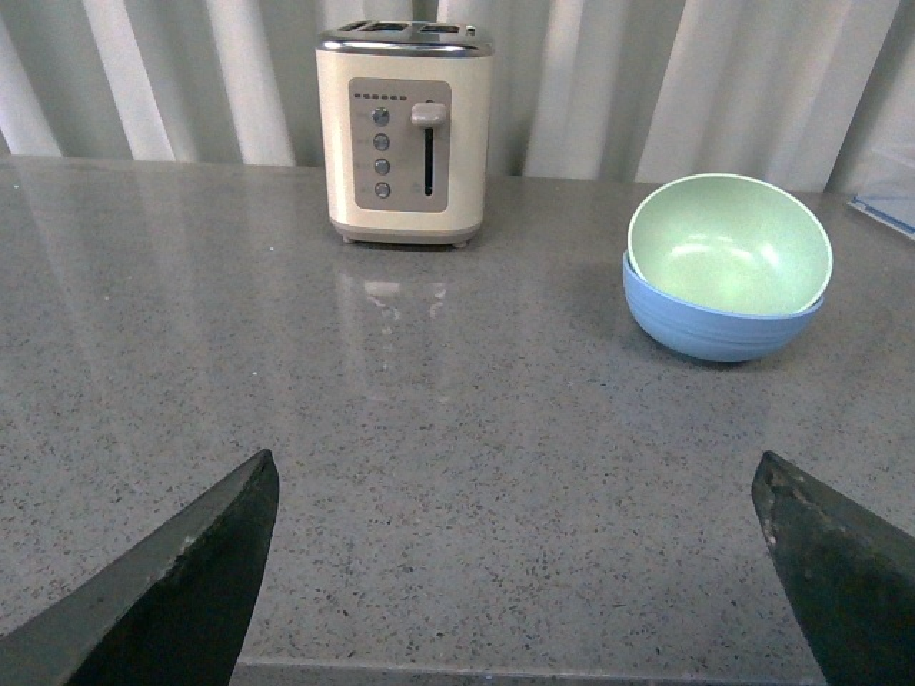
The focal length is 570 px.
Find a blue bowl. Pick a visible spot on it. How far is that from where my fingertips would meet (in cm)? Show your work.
Where the fingertips would meet: pixel (506, 471), depth ≈ 10.2 cm
Blue bowl: pixel (701, 332), depth ≈ 36.5 cm
Forward = object depth − fingertip depth = 36.5 − 10.2 = 26.3 cm
Right of the fingertips ≈ 14.8 cm
Down from the fingertips ≈ -3.4 cm
Total distance = √(forward² + right² + down²) = √(26.3² + 14.8² + (-3.4)²) = 30.4 cm
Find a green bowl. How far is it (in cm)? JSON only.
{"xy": [722, 242], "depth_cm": 43.4}
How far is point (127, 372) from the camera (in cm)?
37.2
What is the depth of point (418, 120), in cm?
45.6
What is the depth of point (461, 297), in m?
0.478
